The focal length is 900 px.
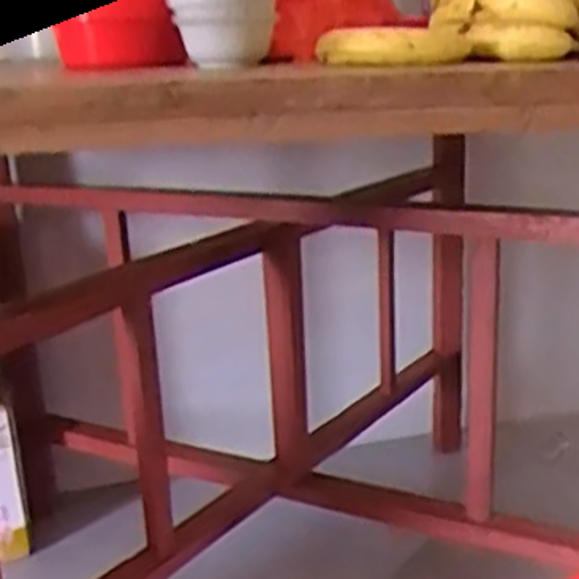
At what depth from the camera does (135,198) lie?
1579mm

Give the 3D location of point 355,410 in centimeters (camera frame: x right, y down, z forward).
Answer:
(12.2, 22.6, 167.0)

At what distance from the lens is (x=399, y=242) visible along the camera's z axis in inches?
62.06

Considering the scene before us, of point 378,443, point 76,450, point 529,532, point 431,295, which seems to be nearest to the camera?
point 529,532

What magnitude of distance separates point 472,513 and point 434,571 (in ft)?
2.185

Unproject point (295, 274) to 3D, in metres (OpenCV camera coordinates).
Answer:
(0.008, -0.022, 1.329)

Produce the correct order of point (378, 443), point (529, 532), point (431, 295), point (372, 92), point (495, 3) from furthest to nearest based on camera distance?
point (378, 443), point (431, 295), point (529, 532), point (495, 3), point (372, 92)

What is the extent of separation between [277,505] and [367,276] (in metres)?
0.443

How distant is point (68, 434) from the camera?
1579 millimetres

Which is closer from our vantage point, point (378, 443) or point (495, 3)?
point (495, 3)

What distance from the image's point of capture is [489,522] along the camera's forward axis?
1.282 m

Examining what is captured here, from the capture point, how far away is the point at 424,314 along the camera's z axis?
1.761m

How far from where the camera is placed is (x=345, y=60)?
894 mm

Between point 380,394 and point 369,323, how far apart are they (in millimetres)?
159

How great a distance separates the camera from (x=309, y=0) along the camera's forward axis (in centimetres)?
107.8

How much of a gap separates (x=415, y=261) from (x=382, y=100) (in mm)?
886

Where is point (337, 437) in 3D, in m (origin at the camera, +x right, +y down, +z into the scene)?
(0.082, 0.252, 1.526)

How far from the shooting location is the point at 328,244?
1.548 meters

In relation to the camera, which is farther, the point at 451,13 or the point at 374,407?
the point at 374,407

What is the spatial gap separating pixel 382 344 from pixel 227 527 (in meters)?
0.512

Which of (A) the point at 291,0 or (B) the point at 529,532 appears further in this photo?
(B) the point at 529,532

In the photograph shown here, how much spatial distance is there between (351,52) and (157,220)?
762 millimetres

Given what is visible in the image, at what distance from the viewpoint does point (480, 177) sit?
5.875 feet
